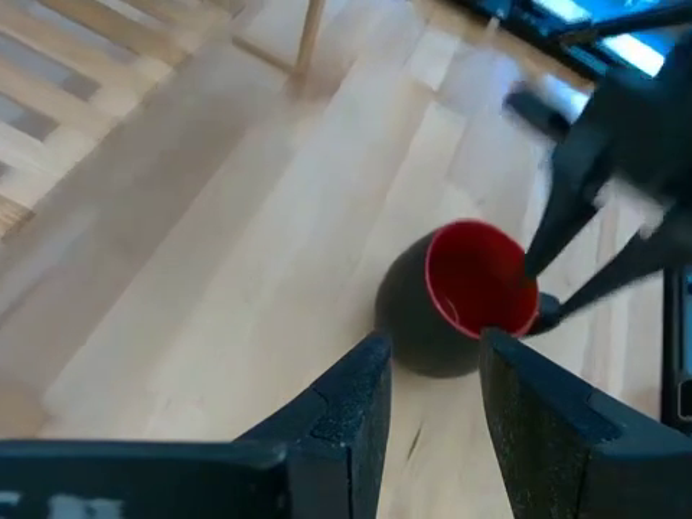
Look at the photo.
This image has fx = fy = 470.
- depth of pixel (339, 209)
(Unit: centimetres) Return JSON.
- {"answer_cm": 42.6}
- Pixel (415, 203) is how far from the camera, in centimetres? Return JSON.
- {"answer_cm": 45.3}
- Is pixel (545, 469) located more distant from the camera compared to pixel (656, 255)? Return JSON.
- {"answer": false}
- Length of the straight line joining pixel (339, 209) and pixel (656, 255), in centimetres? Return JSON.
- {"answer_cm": 26.5}
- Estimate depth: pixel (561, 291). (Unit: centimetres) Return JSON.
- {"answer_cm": 45.2}
